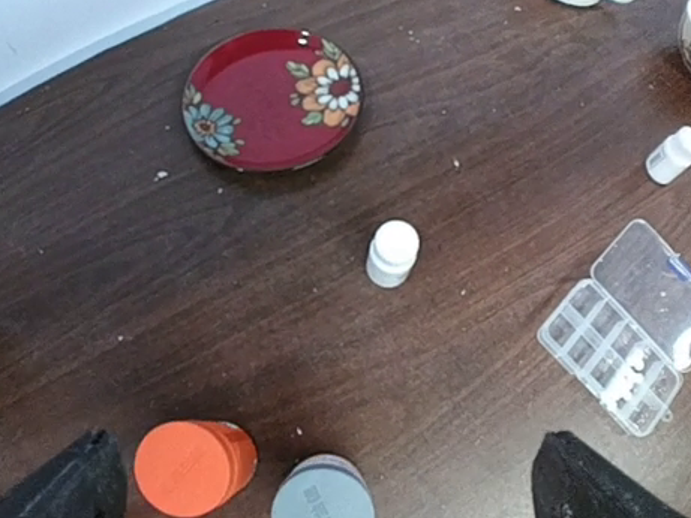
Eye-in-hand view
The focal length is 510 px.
To widen the gap between the orange bottle seen at <194, 464> and the small white bottle seen at <393, 250> by nudging only the small white bottle seen at <393, 250>, which side of the small white bottle seen at <393, 250> do you touch, right or left, in the camera's view? left
Wiping the photo from its right edge toward its left edge, which gets reached sooner, the small white bottle seen at <393, 250> or the orange bottle seen at <194, 464>? the small white bottle
